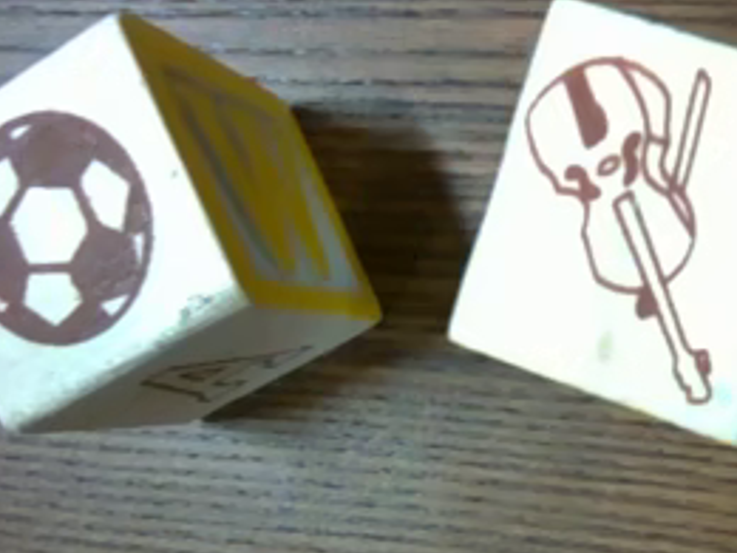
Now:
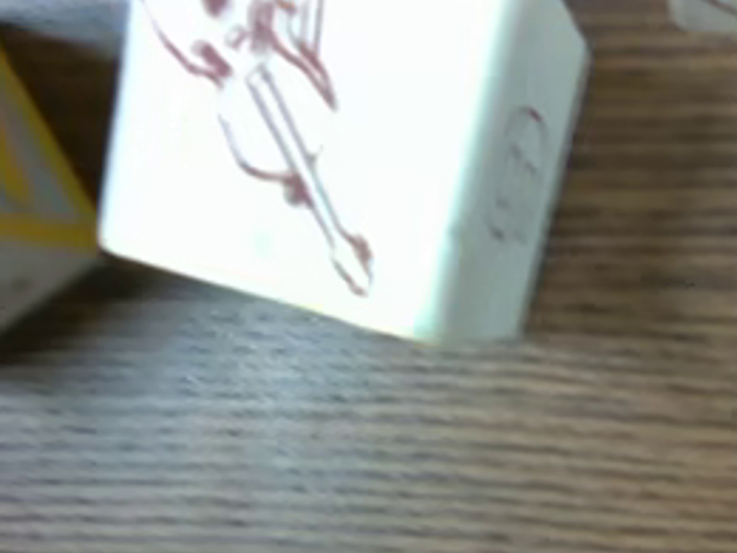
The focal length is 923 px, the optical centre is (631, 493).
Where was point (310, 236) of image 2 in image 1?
[655, 346]
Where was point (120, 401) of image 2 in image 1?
[368, 460]
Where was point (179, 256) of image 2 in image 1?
[518, 352]
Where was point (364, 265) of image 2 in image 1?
[703, 377]
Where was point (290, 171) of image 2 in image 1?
[643, 287]
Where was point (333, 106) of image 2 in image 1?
[692, 233]
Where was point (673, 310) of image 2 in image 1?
out of view
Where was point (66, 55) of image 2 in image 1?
[360, 143]
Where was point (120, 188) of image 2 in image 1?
[472, 286]
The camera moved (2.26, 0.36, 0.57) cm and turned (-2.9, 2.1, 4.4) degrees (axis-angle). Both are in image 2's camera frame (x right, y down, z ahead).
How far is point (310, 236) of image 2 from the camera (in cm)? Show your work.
In image 1: (655, 346)
Lens distortion: small
With the camera's turn undone = (655, 346) rotated by (2.9, -2.1, -4.4) degrees = (608, 298)
Parallax in x = 608 - 310 = 298 px
Pixels from centre = 608 - 631 = -23 px
Depth = (focal length * move right - pixels from centre * move ahead) / parallax = (923 * 2.26 - (-23) * 0.57) / 298 = (2085.98 - (-13.11)) / 298 = 2099.09 / 298 = 7.0 cm
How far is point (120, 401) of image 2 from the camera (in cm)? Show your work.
In image 1: (368, 460)
Lens distortion: small
With the camera's turn undone = (368, 460) rotated by (2.9, -2.1, -4.4) degrees = (327, 434)
Parallax in x = 327 - 120 = 207 px
Pixels from centre = 327 - 631 = -304 px
Depth = (focal length * move right - pixels from centre * move ahead) / parallax = (923 * 2.26 - (-304) * 0.57) / 207 = (2085.98 - (-173.28)) / 207 = 2259.26 / 207 = 10.9 cm
